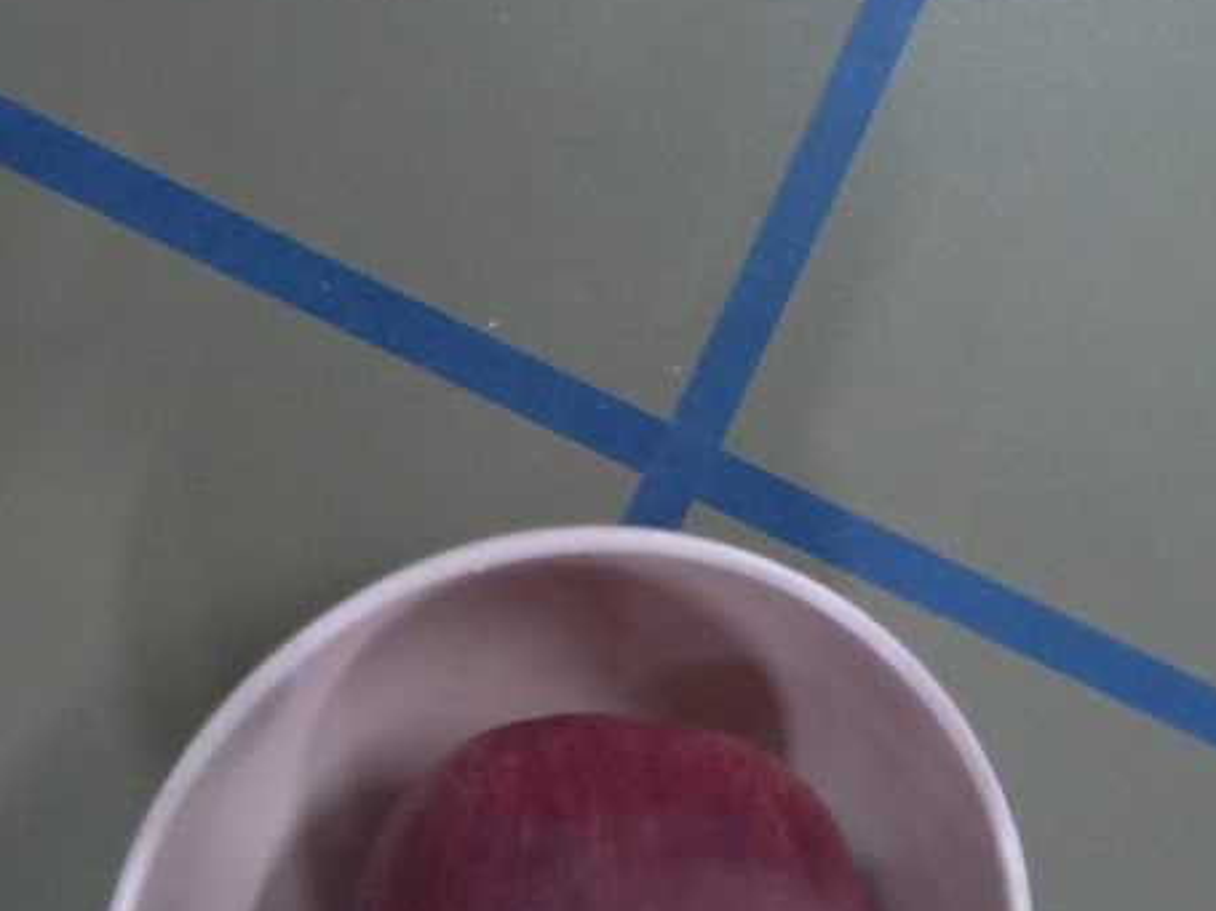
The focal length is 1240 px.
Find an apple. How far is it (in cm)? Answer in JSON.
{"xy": [613, 840], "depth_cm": 15.8}
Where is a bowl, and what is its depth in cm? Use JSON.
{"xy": [260, 744], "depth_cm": 18.5}
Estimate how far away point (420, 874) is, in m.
0.159
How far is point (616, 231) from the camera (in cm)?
21.4
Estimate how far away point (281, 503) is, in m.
0.207
